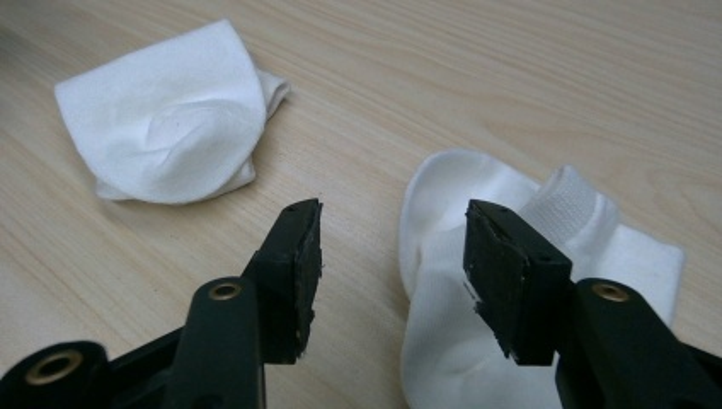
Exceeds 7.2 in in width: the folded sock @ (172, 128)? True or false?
False
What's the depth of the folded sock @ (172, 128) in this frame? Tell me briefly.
The camera is separated from the folded sock @ (172, 128) by 6.0 in.
